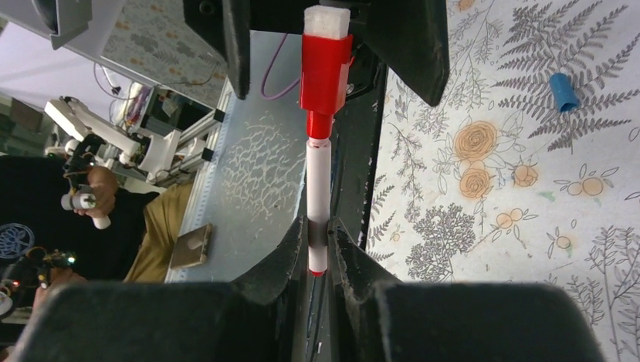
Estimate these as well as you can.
1. Where along the depth axis is the red cap at (326, 64), counting from the camera? I need it in mm. Number only.
102
2. How far does the white pen at (318, 187) sit from the blue cap at (563, 92)? I need it in mm. Number only.
232
3. How far do you reckon the red cap at (326, 64) is from pixel (220, 78)? I need it in mm. Number only.
2394
4. How much is the distance from pixel (185, 103) to pixel (15, 173)? I need it in mm. Number only.
1966
